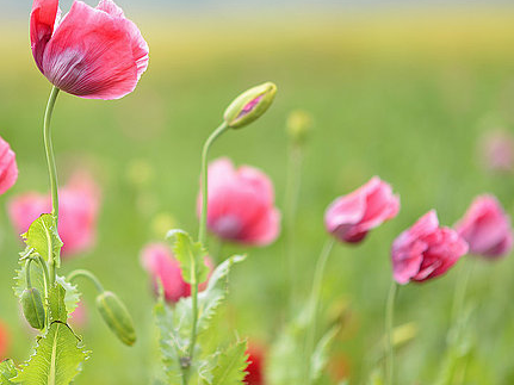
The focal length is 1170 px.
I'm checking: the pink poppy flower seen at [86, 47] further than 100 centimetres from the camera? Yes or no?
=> no
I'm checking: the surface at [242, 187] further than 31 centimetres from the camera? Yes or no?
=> yes
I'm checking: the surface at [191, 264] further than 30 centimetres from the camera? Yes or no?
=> yes
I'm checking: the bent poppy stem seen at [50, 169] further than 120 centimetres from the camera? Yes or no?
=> no
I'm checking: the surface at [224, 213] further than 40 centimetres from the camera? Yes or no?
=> yes
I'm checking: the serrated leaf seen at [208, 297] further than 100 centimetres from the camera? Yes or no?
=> no
